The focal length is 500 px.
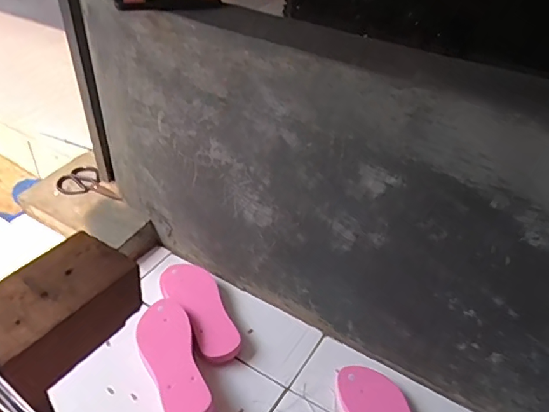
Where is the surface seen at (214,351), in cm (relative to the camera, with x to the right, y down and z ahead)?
(-10.6, 25.5, 87.3)

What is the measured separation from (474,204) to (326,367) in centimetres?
41.5

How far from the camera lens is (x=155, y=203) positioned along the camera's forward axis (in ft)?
3.449

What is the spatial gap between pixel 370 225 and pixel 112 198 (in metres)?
0.642

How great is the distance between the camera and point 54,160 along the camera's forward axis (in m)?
1.432

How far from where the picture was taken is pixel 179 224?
3.434 feet

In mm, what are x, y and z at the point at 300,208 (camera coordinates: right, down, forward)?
(43, 5, 821)

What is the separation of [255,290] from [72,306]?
2.451 feet

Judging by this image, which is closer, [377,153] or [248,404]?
[377,153]

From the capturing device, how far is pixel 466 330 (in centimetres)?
74.6

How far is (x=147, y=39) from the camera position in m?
0.817

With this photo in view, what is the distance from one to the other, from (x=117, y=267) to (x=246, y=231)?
634 mm

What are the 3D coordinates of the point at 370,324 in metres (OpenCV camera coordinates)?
(0.165, 0.203, 0.853)

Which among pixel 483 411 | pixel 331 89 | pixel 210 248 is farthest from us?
pixel 210 248

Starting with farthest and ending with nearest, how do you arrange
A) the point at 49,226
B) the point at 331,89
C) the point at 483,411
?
the point at 49,226, the point at 483,411, the point at 331,89

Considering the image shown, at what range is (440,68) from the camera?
66.1 centimetres

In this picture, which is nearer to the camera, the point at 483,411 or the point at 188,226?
the point at 483,411

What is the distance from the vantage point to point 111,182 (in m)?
1.167

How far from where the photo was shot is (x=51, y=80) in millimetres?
1325

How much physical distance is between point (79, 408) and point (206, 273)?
33.7cm

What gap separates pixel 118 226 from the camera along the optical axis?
1.089 m

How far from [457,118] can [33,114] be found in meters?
1.219

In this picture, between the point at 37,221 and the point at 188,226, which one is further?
the point at 37,221
